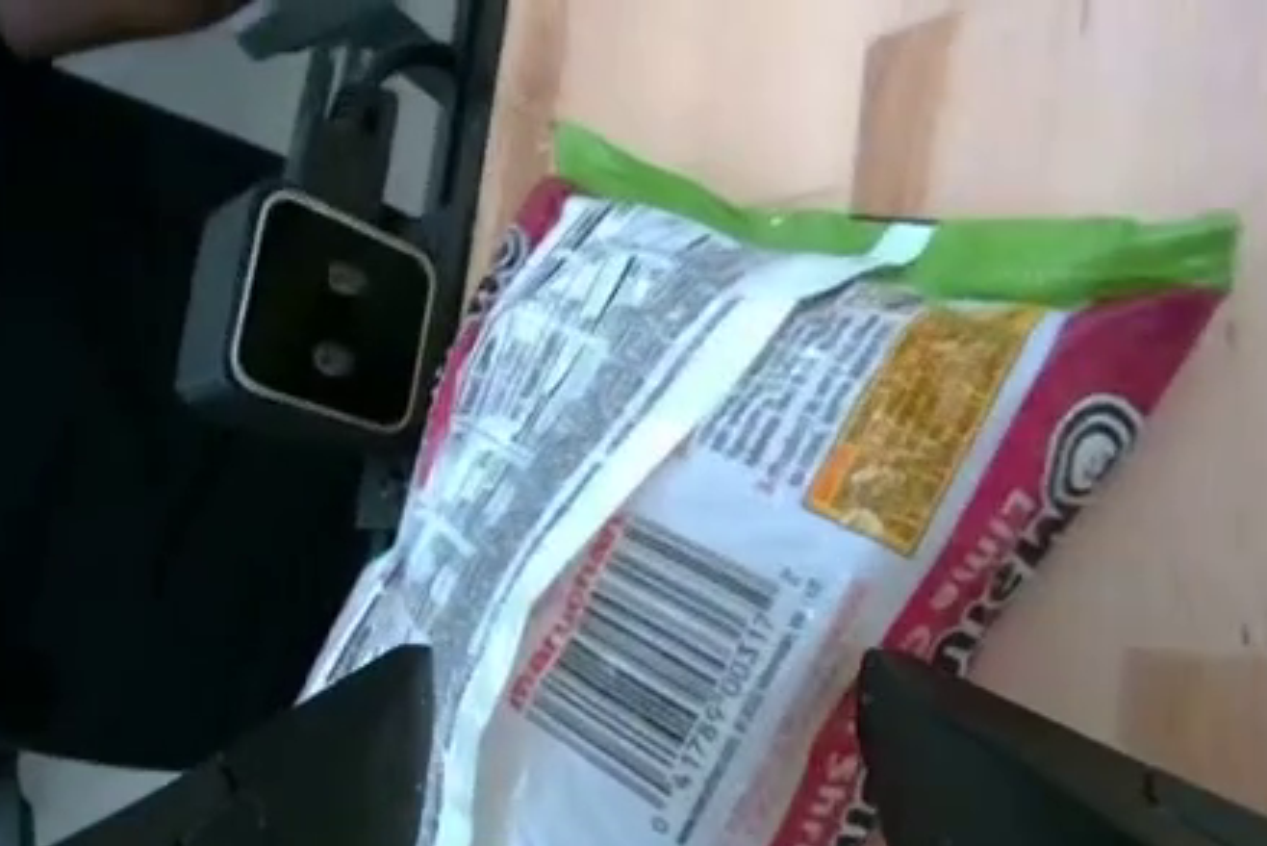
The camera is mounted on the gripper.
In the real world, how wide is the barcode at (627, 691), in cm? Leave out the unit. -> 1.9
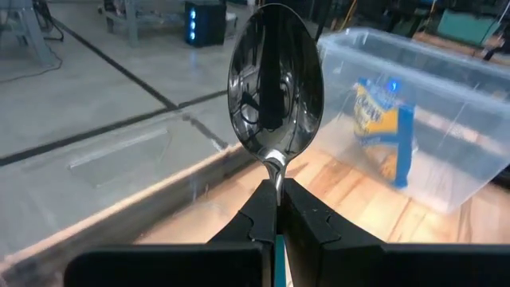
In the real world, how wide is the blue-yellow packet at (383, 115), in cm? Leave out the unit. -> 6.6
